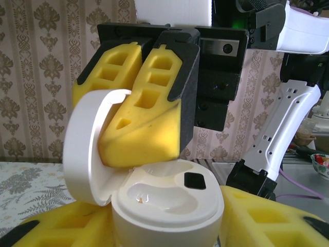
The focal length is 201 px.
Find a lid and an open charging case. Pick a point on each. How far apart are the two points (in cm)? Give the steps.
Lid: at (88, 144), depth ≈ 6.1 cm
Open charging case: at (169, 206), depth ≈ 6.5 cm
Offset in the image plane ≈ 3.2 cm
Depth offset = 6.5 − 6.1 = 0.4 cm
Distance = √(offset in the image plane² + depth offset²) = √(3.2² + 0.4²) = 3.2 cm
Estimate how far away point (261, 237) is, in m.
0.053
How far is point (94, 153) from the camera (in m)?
0.064
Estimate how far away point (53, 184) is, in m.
0.533
